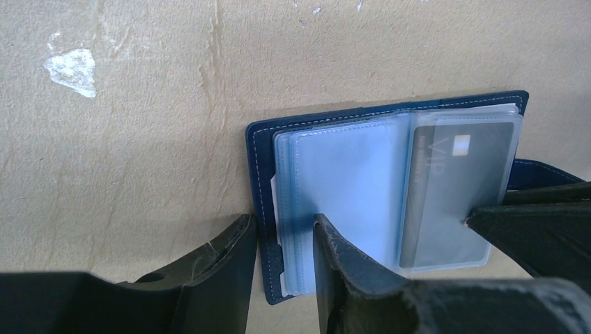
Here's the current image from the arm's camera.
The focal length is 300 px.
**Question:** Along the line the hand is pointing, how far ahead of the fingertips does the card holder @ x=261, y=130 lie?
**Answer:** about 2.2 centimetres

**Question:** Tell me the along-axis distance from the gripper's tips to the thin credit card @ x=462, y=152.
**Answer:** about 2.8 centimetres

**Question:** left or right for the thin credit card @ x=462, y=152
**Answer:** right

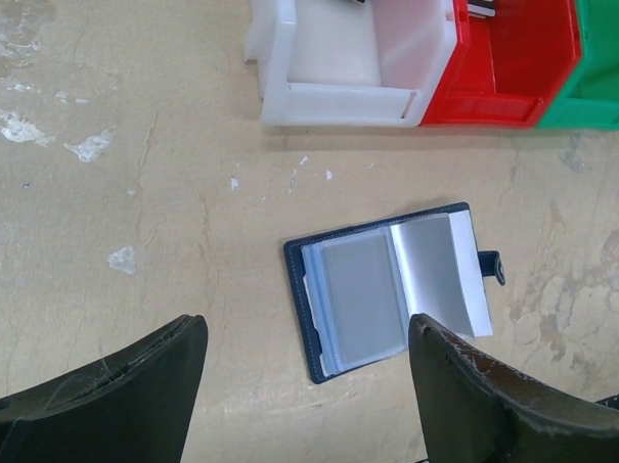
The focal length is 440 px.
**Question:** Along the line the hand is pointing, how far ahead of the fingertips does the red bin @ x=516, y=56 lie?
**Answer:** about 29.2 centimetres

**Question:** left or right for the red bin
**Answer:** right

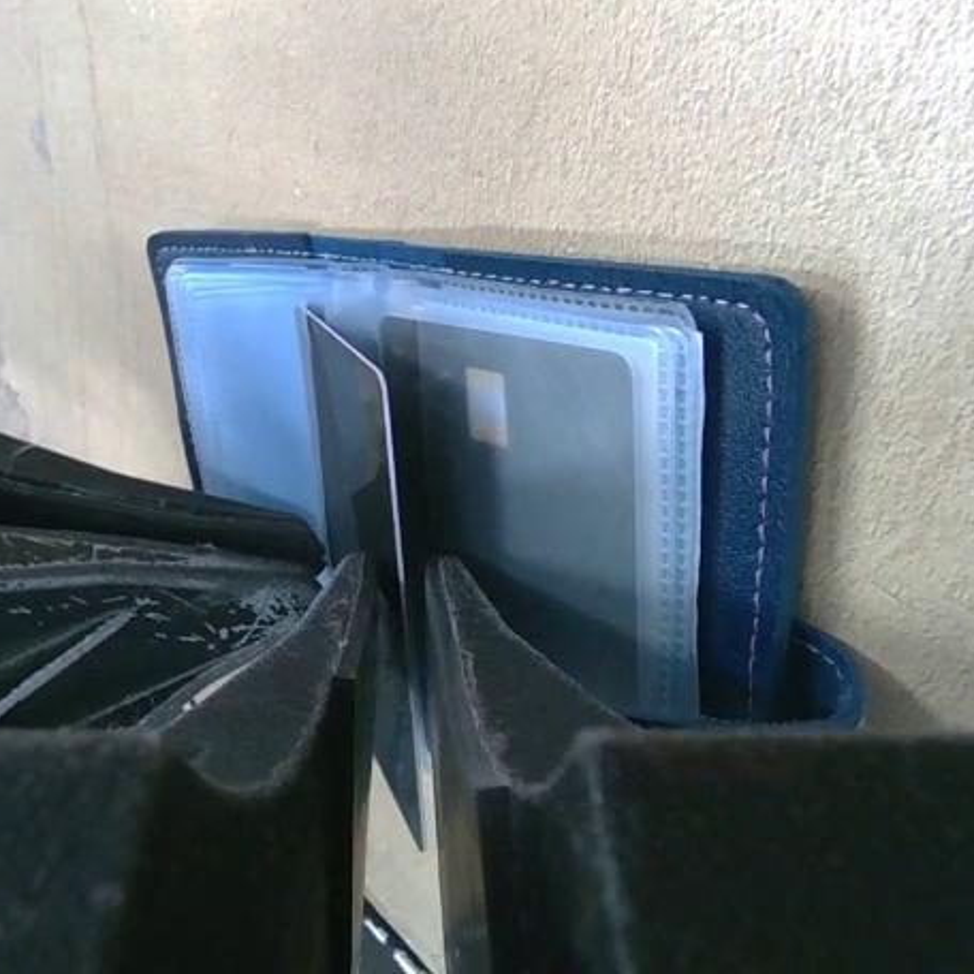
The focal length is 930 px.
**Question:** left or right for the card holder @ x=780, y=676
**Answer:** right

